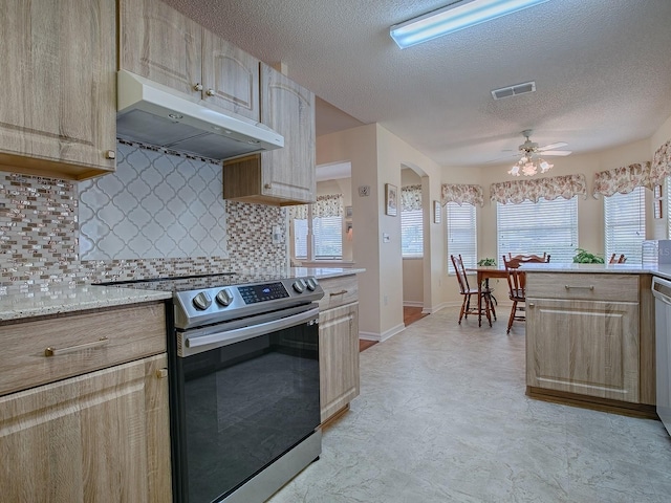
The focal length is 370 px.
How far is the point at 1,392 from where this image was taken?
2.99 ft

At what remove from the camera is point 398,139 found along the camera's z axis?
4.78 metres

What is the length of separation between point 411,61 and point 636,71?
6.18 feet

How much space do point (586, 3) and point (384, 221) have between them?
2575 millimetres

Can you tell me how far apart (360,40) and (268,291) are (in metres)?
1.92

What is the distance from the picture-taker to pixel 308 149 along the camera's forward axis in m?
2.46

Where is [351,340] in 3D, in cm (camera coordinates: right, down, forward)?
(10, 56, 231)

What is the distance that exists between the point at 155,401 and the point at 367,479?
40.7 inches

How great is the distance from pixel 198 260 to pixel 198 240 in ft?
0.38

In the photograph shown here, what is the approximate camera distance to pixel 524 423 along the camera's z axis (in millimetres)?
2184

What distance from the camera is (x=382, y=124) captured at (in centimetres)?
424

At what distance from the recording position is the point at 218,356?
1.36 metres

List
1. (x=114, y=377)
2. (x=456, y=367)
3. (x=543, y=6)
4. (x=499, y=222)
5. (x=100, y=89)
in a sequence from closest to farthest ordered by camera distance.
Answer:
(x=114, y=377)
(x=100, y=89)
(x=543, y=6)
(x=456, y=367)
(x=499, y=222)

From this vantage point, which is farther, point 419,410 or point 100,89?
point 419,410

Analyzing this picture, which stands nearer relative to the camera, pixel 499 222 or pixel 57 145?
pixel 57 145

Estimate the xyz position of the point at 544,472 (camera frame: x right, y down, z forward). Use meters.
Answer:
(0.98, 1.03, 1.72)

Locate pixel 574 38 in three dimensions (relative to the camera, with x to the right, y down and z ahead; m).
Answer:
(1.62, -1.45, 2.50)

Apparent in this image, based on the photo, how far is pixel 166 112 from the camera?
145 centimetres

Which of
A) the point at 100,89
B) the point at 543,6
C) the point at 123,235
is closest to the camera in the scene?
the point at 100,89

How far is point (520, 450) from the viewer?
1905 millimetres

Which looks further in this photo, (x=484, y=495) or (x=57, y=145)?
(x=484, y=495)

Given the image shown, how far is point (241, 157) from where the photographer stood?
7.18 feet

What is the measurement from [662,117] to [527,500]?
4.52 m
